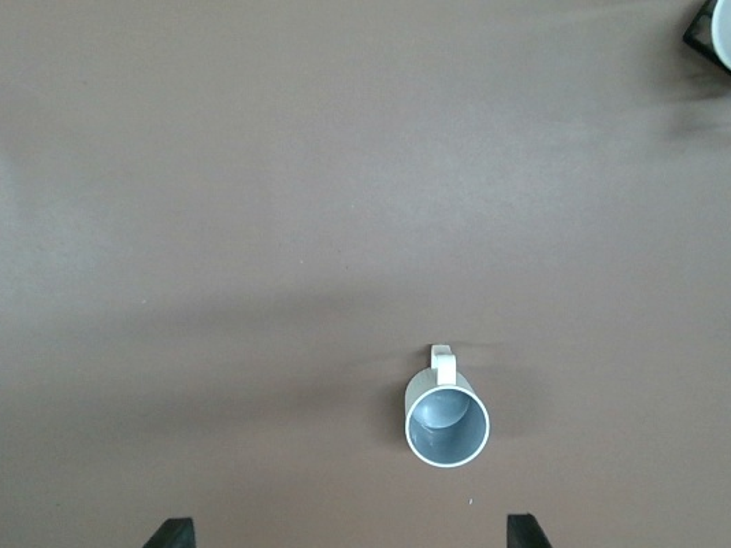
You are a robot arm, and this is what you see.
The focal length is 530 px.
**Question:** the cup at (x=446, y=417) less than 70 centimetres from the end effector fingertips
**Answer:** Yep

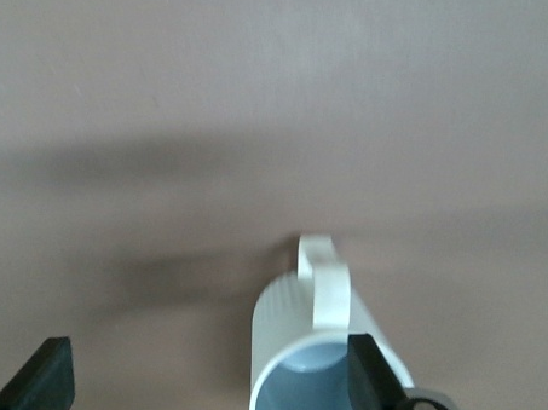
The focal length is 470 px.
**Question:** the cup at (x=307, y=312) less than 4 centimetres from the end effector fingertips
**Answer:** Nope

